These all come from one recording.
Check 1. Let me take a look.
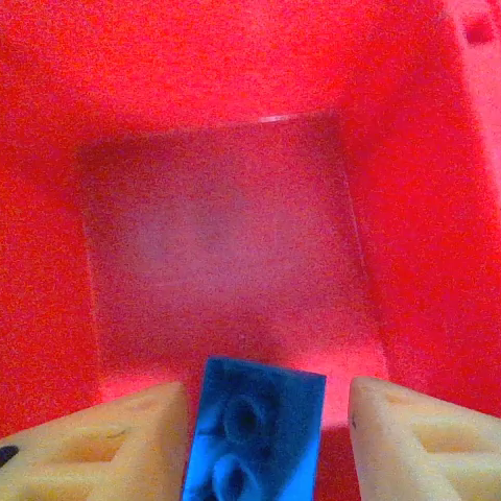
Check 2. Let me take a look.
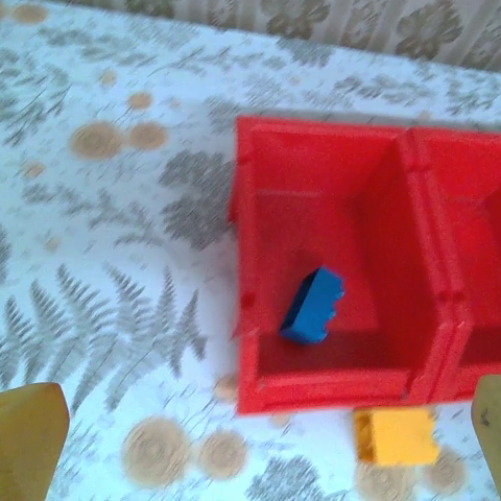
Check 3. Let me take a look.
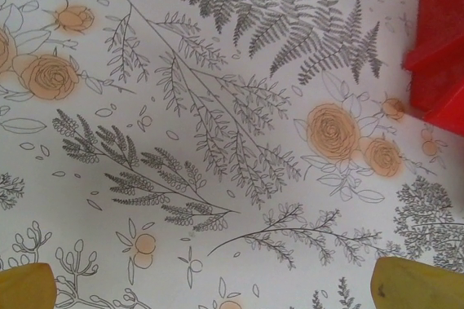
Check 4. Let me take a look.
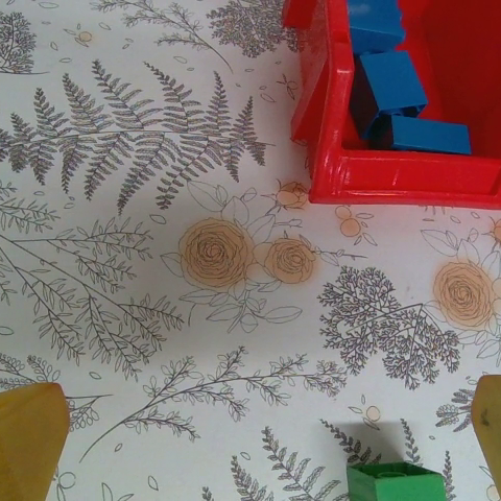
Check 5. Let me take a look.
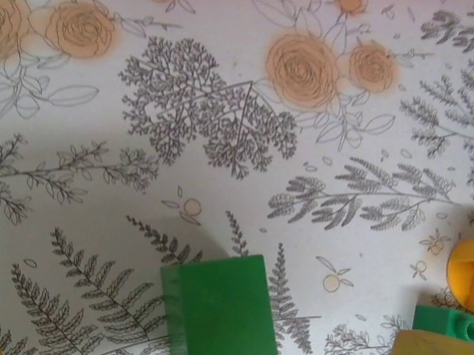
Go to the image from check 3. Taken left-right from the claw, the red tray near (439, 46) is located 151 mm to the right.
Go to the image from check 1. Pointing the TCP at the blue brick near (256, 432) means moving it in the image down.
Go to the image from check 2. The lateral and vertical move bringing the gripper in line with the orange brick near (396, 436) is 79 mm to the right and 135 mm down.
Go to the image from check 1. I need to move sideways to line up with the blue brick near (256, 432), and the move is 3 mm to the left.
